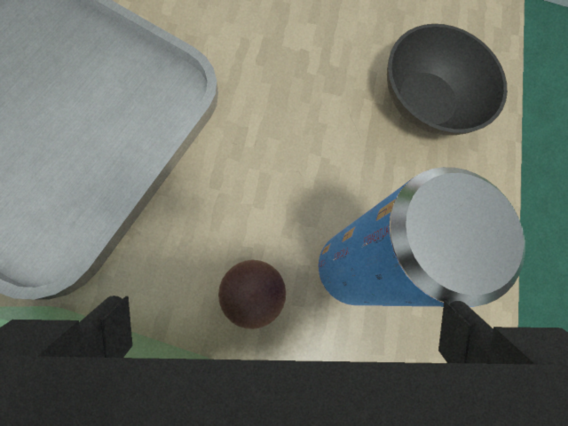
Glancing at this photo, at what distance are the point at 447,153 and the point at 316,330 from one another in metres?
0.180

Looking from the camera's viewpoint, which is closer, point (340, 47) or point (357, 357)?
point (357, 357)

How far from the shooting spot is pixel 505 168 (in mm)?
290

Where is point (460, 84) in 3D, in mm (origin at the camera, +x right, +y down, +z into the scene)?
(152, -111, 297)

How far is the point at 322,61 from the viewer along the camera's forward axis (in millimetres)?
296

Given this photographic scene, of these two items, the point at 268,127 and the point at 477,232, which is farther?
the point at 268,127

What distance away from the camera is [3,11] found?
27.0 cm

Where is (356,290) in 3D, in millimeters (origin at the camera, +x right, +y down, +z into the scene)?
(39, 42, 184)

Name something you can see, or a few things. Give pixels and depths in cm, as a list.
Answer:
- bowl (445,80): 30.1 cm
- ball (252,294): 19.8 cm
- tray (86,133): 25.3 cm
- can (428,245): 12.1 cm

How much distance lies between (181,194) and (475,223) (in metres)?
0.193

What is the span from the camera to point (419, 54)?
293 mm

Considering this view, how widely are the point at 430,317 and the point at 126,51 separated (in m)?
0.310

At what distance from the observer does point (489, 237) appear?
0.125 metres

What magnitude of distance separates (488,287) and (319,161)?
172 mm

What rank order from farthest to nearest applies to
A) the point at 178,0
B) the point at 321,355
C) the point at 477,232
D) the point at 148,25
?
the point at 178,0 → the point at 148,25 → the point at 321,355 → the point at 477,232

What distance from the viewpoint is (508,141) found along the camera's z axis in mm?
297

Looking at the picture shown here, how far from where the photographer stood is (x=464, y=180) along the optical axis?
0.425 ft

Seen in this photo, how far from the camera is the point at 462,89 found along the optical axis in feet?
0.970
